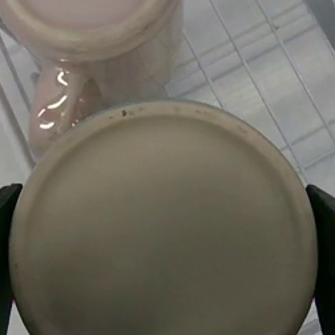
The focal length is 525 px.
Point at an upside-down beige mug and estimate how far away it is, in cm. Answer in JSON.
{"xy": [162, 254], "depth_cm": 12.5}
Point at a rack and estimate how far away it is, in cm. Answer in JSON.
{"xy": [315, 0], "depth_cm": 13.5}
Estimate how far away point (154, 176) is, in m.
0.127
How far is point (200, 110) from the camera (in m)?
0.129
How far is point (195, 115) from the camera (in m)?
0.128
